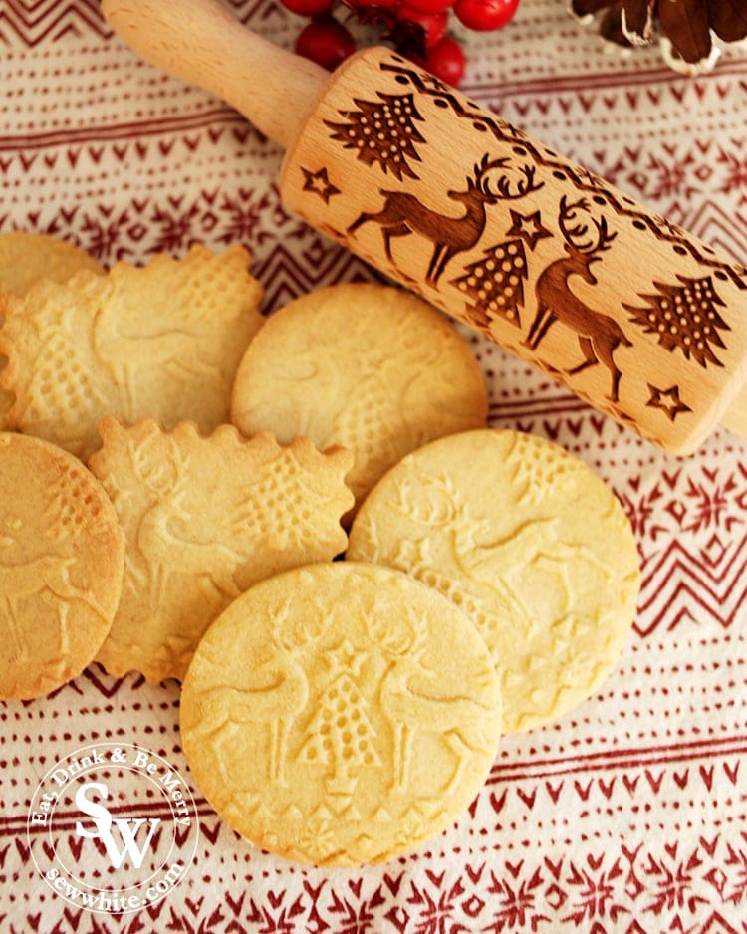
1. What's the actual width across the red berry at (325, 42)? Tell me briefly.
Best guess: 1.4 cm.
2. 3.2 cm: is the shortbread cookie at (340, 714) wider than that? True or false?
true
3. If you stretched a string from the red berry at (325, 42) straight to the shortbread cookie at (340, 714), how long would it be? Tell me briefly.
~15.6 cm
